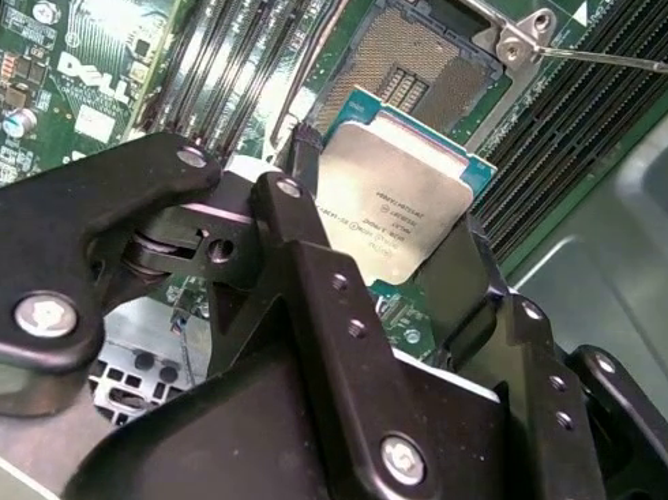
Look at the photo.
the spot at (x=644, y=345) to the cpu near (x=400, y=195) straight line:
97 millimetres
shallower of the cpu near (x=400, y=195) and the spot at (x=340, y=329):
The spot at (x=340, y=329)
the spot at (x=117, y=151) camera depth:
94 millimetres
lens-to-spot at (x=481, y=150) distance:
209 millimetres
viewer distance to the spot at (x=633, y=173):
208 millimetres
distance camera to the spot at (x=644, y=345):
171 millimetres
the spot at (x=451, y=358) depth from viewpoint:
131 millimetres
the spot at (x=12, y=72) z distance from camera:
194 millimetres
